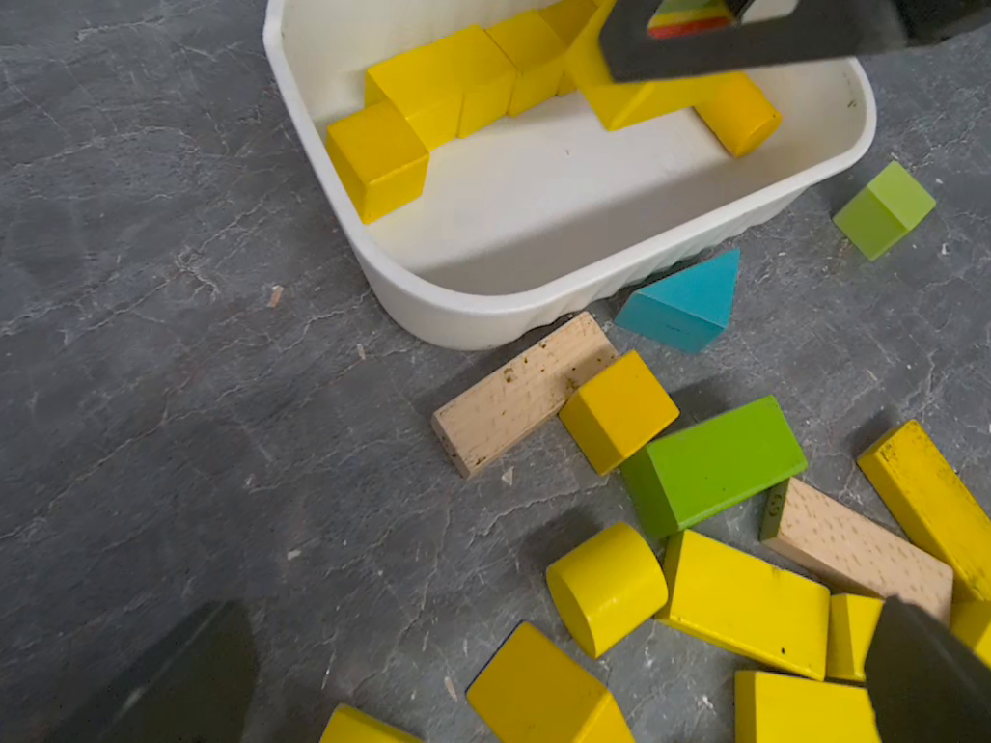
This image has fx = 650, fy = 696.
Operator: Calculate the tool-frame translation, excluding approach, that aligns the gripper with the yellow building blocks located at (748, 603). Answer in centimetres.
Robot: 6.9 cm to the right, then 11.2 cm down
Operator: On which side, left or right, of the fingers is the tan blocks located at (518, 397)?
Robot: left
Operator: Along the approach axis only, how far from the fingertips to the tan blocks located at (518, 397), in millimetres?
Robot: 135 mm
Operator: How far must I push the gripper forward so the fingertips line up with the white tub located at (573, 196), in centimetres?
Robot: 22.5 cm
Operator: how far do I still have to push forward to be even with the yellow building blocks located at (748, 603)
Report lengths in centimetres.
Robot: 9.3 cm
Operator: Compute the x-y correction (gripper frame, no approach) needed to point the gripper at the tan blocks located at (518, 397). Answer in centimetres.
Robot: 1.3 cm to the left, then 5.9 cm down
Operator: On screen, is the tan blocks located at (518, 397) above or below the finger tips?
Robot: above
